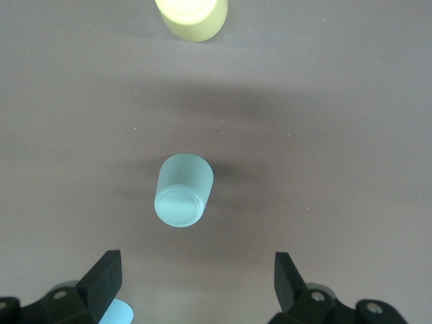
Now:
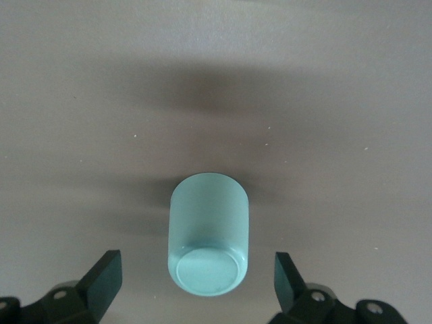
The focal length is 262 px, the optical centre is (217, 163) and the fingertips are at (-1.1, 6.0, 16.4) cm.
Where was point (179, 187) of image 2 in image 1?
[166, 161]
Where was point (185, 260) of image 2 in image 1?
[165, 200]
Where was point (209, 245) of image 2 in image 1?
[181, 190]
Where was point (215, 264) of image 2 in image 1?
[184, 204]
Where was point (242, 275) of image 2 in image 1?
[201, 213]
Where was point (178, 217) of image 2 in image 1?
[162, 178]
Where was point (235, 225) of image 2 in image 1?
[199, 183]
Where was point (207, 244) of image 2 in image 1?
[179, 190]
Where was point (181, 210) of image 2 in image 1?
[165, 173]
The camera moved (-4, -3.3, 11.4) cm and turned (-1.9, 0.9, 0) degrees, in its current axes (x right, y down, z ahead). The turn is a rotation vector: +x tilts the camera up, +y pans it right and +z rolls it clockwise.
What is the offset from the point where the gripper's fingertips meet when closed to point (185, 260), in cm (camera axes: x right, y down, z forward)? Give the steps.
Same point in image 1: (165, 200)
Lens distortion: small
Without the rotation = (165, 200) rotated by (1.9, -0.9, 0) degrees = (161, 191)
Parallax in y = 191 - 260 = -69 px
Pixels from centre = 191 - 163 = 28 px
Depth = (focal length * move down - pixels from centre * move ahead) / parallax = (262 * (-3.3) - 28 * 11.4) / (-69) = (-864.6 - 319.2) / (-69) = -1183.8 / (-69) = 17.2 cm
Right of the camera = (x - centre x) * depth / focal length = (185 - 217) * 17.2 / 262 = -2.1 cm
Down from the camera = (y - centre y) * depth / focal length = (260 - 163) * 17.2 / 262 = 6.4 cm
Offset = (right, down, depth) - fingertips = (-2.1, 6.4, 17.2) - (-1.1, 6.0, 16.4) = (-1.0, 0.4, 0.8) cm
Would the fingertips close on that exact spot? maybe
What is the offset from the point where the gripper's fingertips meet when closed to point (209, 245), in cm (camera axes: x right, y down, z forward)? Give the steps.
Same point in image 1: (181, 190)
Lens distortion: small
Without the rotation = (181, 190) rotated by (1.9, -0.9, 0) degrees = (177, 181)
Parallax in y = 181 - 245 = -64 px
Pixels from centre = 181 - 163 = 18 px
Depth = (focal length * move down - pixels from centre * move ahead) / parallax = (262 * (-3.3) - 18 * 11.4) / (-64) = (-864.6 - 205.2) / (-64) = -1069.8 / (-64) = 16.7 cm
Right of the camera = (x - centre x) * depth / focal length = (209 - 217) * 16.7 / 262 = -0.5 cm
Down from the camera = (y - centre y) * depth / focal length = (245 - 163) * 16.7 / 262 = 5.2 cm
Offset = (right, down, depth) - fingertips = (-0.5, 5.2, 16.7) - (-1.1, 6.0, 16.4) = (0.6, -0.8, 0.3) cm
Would the fingertips close on that exact spot? yes
